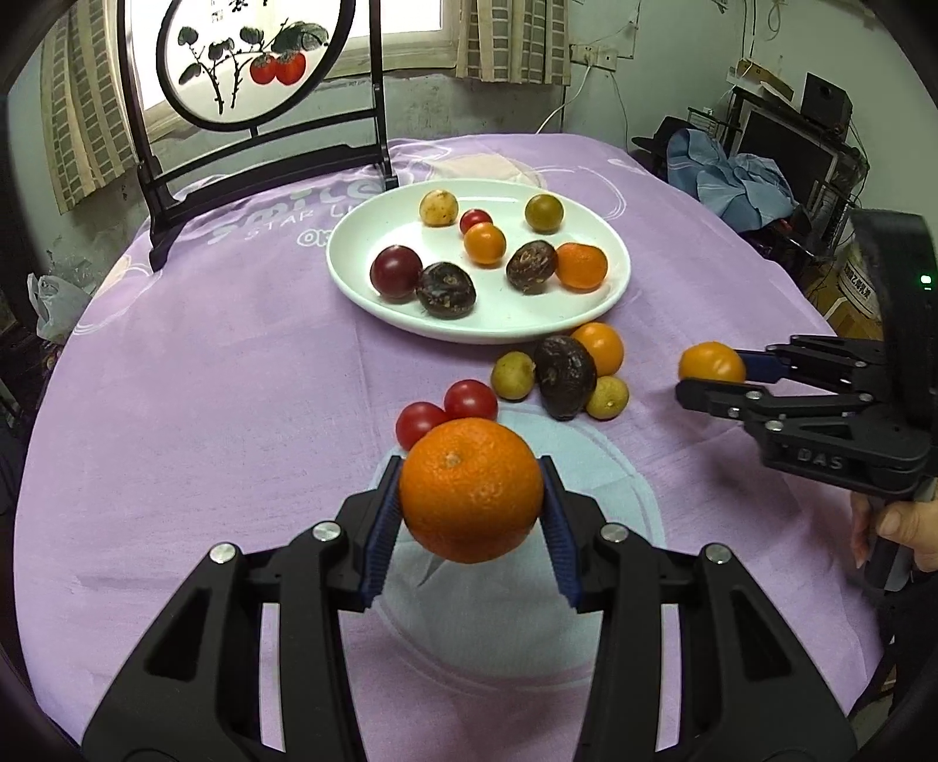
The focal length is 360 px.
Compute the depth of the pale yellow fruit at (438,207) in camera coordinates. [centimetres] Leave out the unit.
32.0
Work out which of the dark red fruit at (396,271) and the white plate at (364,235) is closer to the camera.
dark red fruit
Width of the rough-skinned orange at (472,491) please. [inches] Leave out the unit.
1.6
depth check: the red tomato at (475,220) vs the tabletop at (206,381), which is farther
red tomato
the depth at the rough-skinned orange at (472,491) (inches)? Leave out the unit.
3.5
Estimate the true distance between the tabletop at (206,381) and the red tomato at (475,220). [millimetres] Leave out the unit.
262
